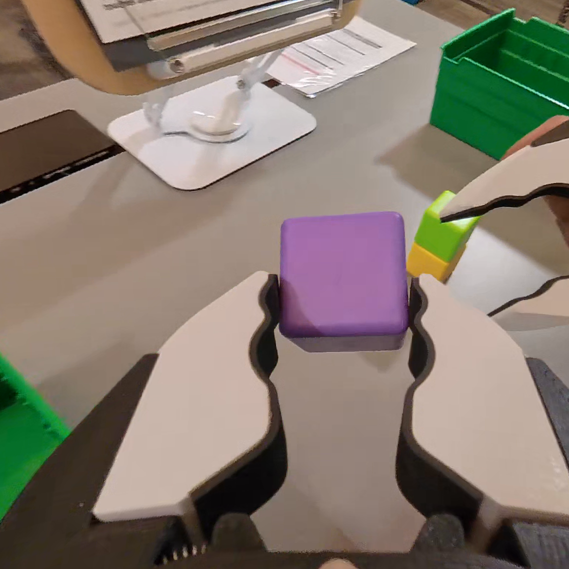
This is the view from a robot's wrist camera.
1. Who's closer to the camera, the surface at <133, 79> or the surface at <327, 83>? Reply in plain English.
The surface at <133, 79>, it seems.
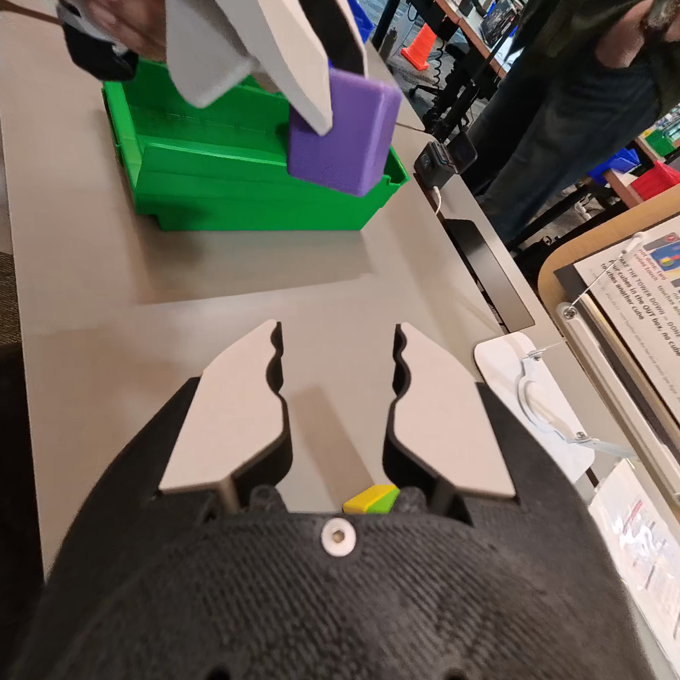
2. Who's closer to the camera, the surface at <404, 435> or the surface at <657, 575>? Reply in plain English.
The surface at <404, 435>, it seems.
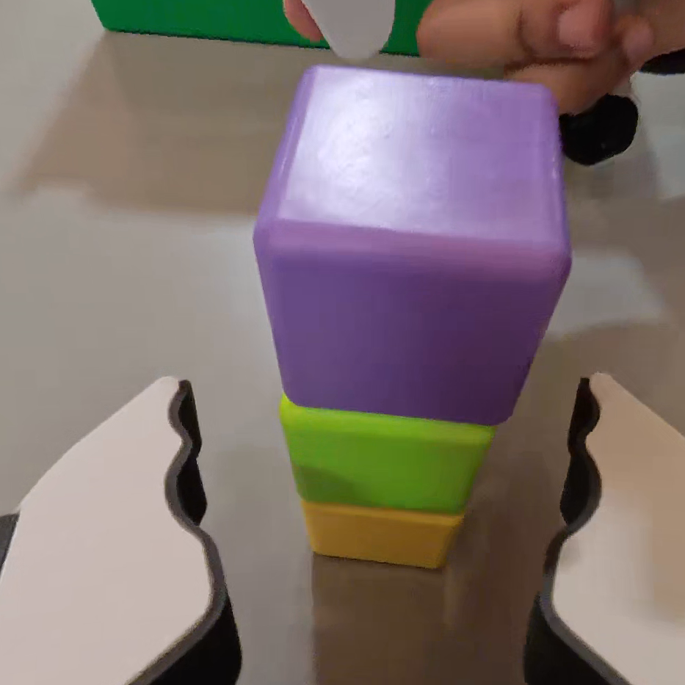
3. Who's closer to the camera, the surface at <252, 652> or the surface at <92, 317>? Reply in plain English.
The surface at <252, 652>, it seems.
